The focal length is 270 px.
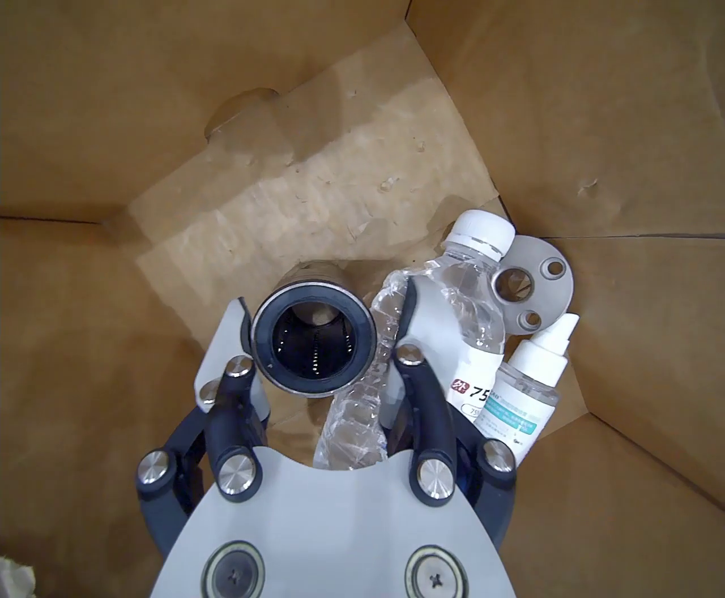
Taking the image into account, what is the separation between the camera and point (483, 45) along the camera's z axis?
0.372 ft

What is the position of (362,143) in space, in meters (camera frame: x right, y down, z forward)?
(0.008, -0.086, 0.155)

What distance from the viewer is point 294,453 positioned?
0.204 m

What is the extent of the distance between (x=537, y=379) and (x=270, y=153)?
204 mm

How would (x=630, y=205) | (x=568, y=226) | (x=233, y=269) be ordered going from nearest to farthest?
(x=630, y=205) < (x=568, y=226) < (x=233, y=269)

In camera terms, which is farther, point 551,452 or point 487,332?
point 551,452

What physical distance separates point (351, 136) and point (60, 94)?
128 mm

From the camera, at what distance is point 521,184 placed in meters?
0.147

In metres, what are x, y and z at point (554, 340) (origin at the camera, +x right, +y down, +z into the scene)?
(0.122, 0.028, 0.154)

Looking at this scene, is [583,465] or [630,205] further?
[583,465]

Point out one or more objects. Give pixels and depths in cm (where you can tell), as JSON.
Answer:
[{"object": "clear bottle", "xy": [481, 295]}, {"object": "upright hollow metal cylinder", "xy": [312, 346]}, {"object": "small dropper bottle", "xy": [529, 391], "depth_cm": 15.1}, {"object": "round metal flange", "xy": [538, 283], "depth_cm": 14.2}]

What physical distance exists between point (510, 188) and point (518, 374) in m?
0.111

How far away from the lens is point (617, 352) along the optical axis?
141 millimetres

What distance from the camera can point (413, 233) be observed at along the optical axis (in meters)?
0.167

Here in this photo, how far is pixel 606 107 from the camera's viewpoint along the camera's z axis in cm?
8.6

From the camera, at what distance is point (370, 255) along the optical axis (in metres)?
0.170

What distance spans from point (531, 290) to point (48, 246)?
25.2 centimetres

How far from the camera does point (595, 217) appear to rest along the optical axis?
116 millimetres
